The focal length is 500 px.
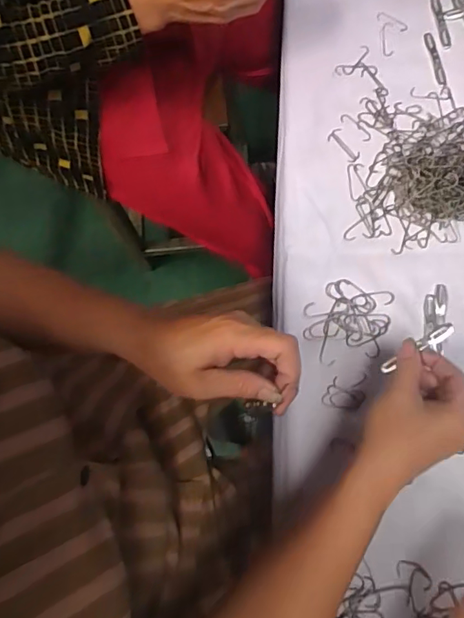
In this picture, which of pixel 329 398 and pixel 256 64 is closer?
pixel 329 398

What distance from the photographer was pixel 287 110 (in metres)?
0.54

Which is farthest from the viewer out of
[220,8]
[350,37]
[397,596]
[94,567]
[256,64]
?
[256,64]

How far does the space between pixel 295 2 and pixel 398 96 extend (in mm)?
168

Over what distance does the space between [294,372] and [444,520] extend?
216mm

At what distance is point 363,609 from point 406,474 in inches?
5.97

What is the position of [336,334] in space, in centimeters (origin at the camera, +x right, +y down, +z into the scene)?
(10.3, 2.4, 47.5)

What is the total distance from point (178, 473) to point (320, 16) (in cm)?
53.0

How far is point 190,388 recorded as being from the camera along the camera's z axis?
353 mm

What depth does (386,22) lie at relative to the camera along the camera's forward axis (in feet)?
1.77

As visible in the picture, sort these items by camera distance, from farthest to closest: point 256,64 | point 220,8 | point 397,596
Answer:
point 256,64 > point 220,8 > point 397,596

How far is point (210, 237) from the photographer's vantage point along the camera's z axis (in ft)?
2.49

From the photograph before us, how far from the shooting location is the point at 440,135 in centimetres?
50.4

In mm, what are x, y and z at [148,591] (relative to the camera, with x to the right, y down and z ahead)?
(-66, 230, 433)

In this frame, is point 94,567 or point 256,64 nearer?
point 94,567

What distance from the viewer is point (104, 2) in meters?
0.47

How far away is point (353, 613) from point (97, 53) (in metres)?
0.57

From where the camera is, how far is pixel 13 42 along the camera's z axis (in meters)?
0.47

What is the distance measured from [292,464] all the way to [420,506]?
0.12 m

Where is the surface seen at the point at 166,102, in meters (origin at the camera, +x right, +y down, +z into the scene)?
(-0.081, -0.269, 0.646)

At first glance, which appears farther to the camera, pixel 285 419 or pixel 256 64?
pixel 256 64

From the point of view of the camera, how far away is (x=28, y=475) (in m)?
0.31

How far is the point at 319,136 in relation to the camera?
52.2 centimetres
